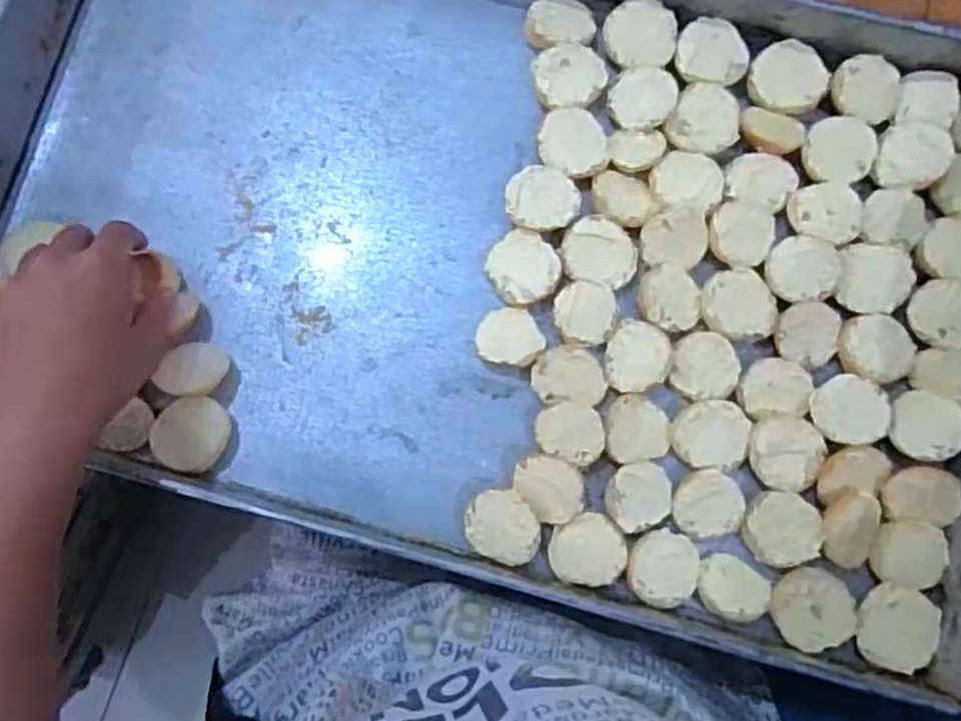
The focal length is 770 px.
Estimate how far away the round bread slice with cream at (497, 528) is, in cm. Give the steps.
Edge pixels: (507, 488), (507, 567)
Real span ≈ 4.6 cm
Span in pixels = 567 - 488 = 79 px
Depth = focal length * real span / span in pixels = 770 * 4.6 / 79 = 44.8 cm
